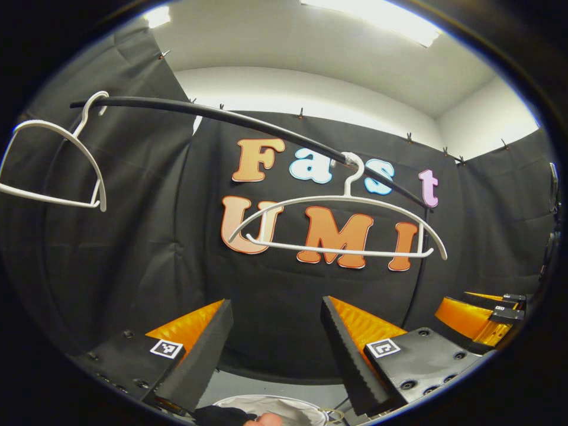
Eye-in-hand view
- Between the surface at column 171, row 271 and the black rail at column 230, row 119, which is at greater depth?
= surface at column 171, row 271
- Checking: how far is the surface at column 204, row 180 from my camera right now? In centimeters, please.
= 107.1
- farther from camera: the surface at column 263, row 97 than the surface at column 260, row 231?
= Yes
